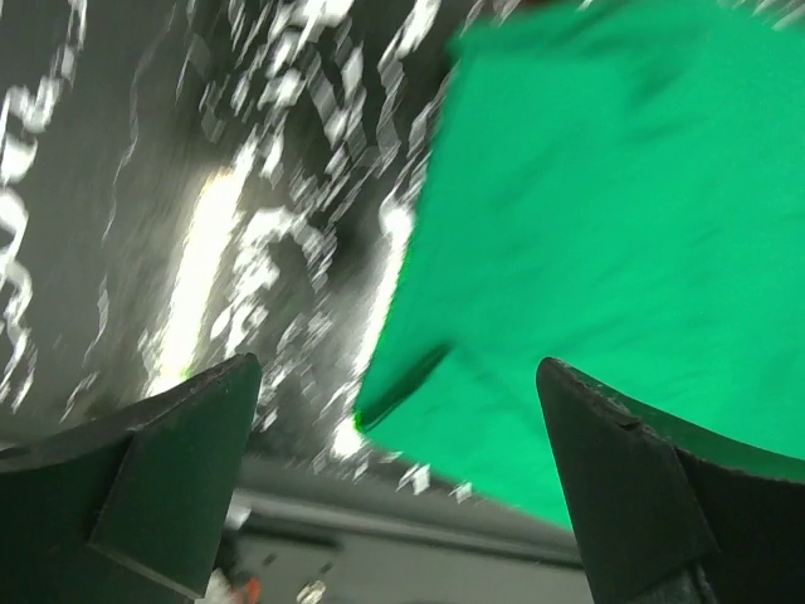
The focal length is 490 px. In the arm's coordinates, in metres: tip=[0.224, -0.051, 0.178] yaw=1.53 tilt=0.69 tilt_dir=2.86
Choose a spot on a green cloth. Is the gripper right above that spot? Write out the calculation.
Green cloth: pixel (610, 220)
Spot straight below the gripper: (348, 284)
Offset right in the image ~ 0.176 m
Offset up in the image ~ 0.041 m
Image right, in the arm's axes = (cos(yaw), sin(yaw)) = (cos(1.53), sin(1.53)) = (0.041, 0.999)
Image up, in the arm's axes = (-sin(yaw), cos(yaw)) = (-0.999, 0.041)
Move = offset right * image right + offset up * image up = 0.176 * (0.041, 0.999) + 0.041 * (-0.999, 0.041) = (-0.034, 0.178) m
Target = tip + move = (0.224, -0.051) + (-0.034, 0.178) = (0.190, 0.127) m
Distance to move = sqrt((-0.034)**2 + 0.178**2) = 0.181 m
Lined up (within 0.02 m)? 0.181 >= 0.02, so no
